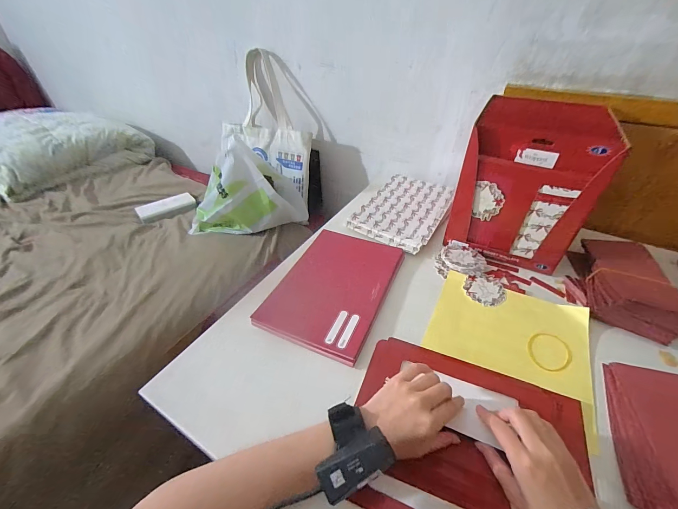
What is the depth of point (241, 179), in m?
0.766
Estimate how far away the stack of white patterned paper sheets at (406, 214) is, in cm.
71.7
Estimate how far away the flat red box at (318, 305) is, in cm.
53.6
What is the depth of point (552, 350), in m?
0.433
